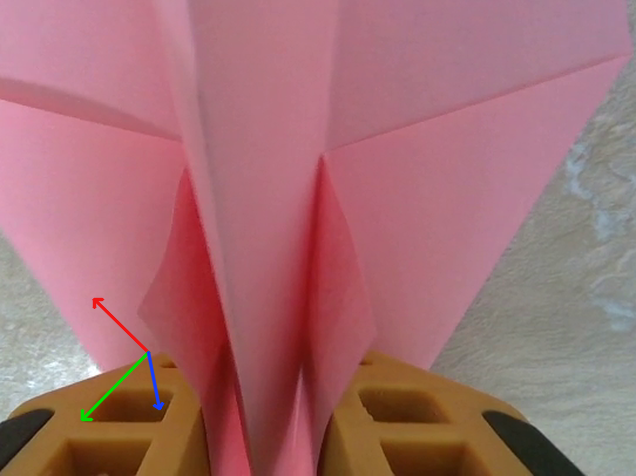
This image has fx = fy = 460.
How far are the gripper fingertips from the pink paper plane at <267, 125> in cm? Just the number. 4.9
